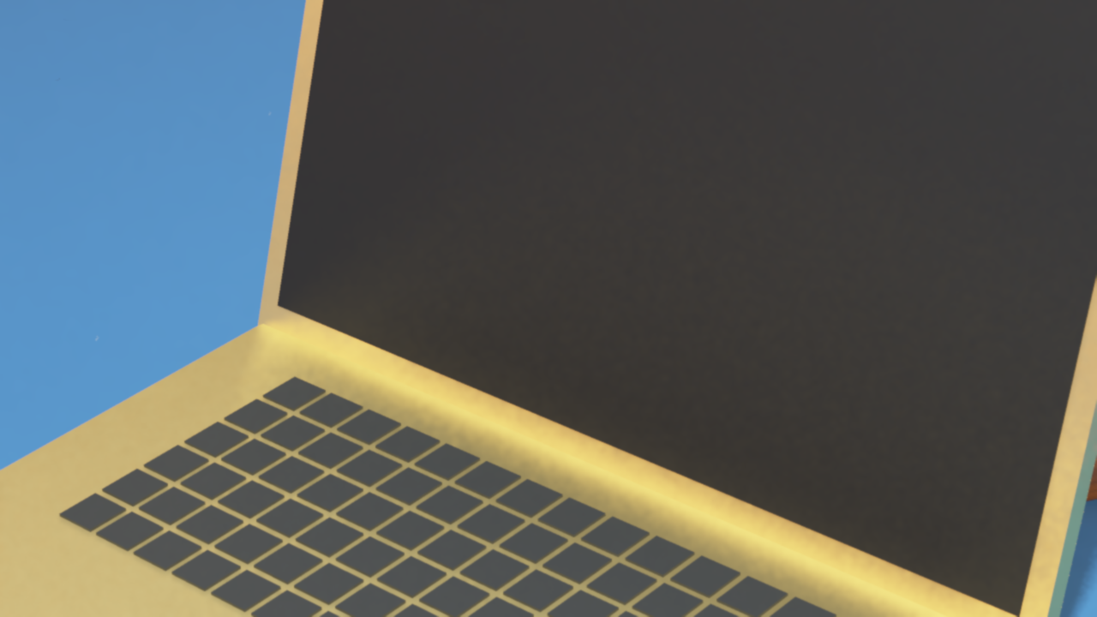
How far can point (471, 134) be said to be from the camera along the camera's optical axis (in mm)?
999

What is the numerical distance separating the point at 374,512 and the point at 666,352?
0.11 m

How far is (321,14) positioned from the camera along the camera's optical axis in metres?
1.04

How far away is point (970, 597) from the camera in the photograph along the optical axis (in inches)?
34.80

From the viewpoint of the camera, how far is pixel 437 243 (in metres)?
1.01

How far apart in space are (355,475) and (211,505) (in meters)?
0.05

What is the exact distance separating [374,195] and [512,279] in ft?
0.23

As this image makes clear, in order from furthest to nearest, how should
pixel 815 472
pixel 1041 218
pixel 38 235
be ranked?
pixel 38 235 > pixel 815 472 > pixel 1041 218

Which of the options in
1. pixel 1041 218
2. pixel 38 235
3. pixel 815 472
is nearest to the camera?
pixel 1041 218

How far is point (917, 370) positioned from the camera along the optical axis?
0.89m

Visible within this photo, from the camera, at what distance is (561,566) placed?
3.032ft

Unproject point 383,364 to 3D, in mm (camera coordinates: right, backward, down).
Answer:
(-60, -1037, 20)

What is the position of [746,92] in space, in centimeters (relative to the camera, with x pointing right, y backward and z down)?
(6.4, -92.1, -6.9)

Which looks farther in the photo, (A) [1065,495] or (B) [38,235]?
(B) [38,235]

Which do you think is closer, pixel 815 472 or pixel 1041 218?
pixel 1041 218

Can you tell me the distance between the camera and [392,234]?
102.8cm

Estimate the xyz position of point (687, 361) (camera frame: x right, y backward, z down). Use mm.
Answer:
(46, -946, 17)

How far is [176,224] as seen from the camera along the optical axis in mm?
1177

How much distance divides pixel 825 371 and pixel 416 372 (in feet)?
0.59

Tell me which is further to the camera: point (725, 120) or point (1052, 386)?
point (725, 120)

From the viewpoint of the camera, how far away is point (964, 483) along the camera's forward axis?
2.891 feet

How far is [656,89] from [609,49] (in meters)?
0.02

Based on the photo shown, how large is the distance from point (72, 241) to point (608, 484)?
0.31 meters
